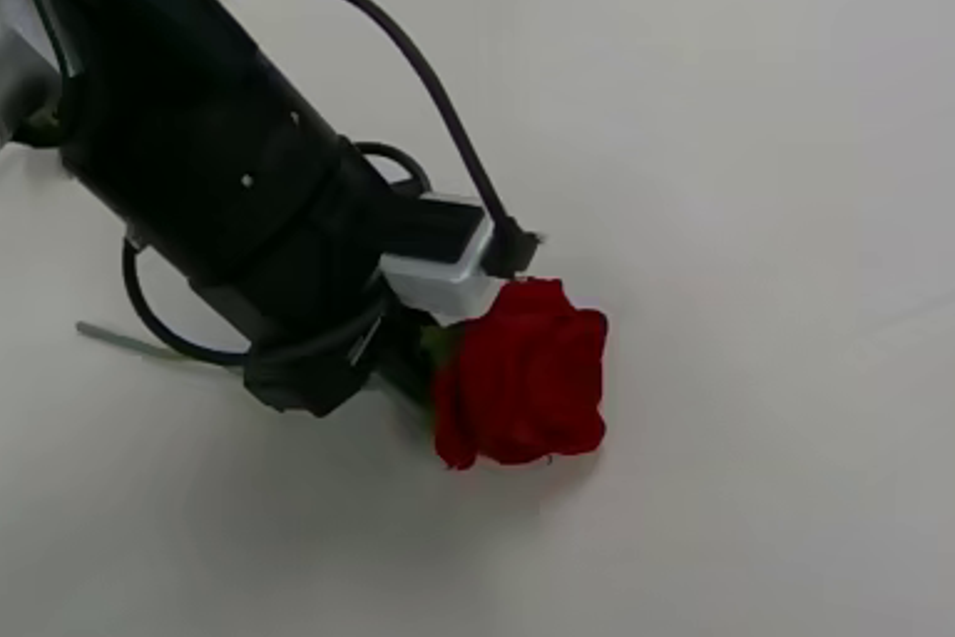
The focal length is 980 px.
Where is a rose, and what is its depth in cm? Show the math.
Position in the image: (535, 376)
Opposite edges: (436, 374), (600, 374)
Size in the image = 600 - 436 = 164 px
Physical size: about 7.2 cm
Distance from the camera = focal length * physical size / size in the image = 980 * 7.2 / 164 = 43.0 cm
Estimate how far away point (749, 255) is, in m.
0.494
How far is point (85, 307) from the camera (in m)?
0.571
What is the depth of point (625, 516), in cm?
41.8
